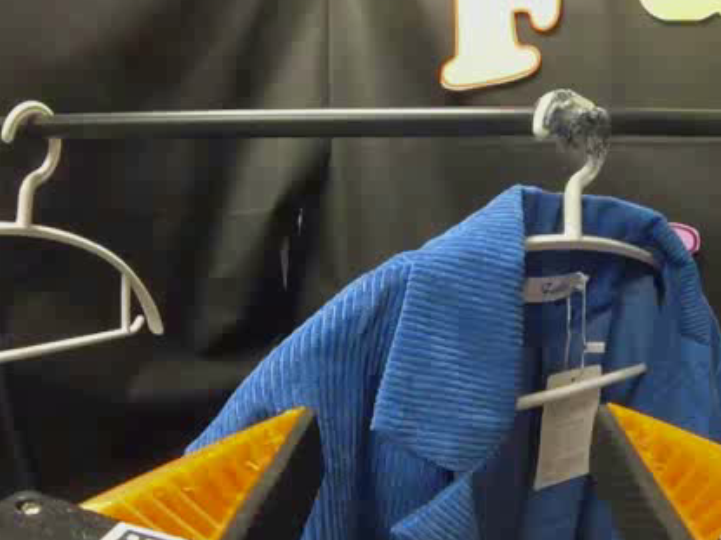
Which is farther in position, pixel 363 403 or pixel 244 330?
pixel 244 330

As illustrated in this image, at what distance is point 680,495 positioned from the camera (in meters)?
0.092

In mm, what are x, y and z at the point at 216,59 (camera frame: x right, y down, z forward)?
(-230, -346, 767)

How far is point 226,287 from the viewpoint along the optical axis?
83.0 cm

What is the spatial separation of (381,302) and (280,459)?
0.321 ft

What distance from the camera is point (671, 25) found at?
0.624 meters

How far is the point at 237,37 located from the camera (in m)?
0.793

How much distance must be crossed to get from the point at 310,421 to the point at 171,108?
0.685 metres

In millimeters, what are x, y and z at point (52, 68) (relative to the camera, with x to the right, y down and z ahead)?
(-384, -244, 558)

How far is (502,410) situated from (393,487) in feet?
0.176

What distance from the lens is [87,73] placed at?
0.599 m

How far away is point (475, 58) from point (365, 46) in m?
0.219

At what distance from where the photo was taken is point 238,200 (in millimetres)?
841

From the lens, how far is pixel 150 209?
71.7 cm

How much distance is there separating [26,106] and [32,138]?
0.91 inches

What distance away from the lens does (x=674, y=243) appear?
0.936 feet

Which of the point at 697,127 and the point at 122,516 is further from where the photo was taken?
the point at 697,127

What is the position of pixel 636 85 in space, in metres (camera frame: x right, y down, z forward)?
(0.382, -0.283, 0.662)

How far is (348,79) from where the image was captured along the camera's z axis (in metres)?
0.921

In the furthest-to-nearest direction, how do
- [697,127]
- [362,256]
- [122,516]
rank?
1. [362,256]
2. [697,127]
3. [122,516]

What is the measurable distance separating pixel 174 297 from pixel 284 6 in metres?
0.584

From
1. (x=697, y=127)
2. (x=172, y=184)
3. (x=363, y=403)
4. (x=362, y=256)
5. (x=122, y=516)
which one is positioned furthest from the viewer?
(x=362, y=256)

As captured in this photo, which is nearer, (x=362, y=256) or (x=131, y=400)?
(x=131, y=400)
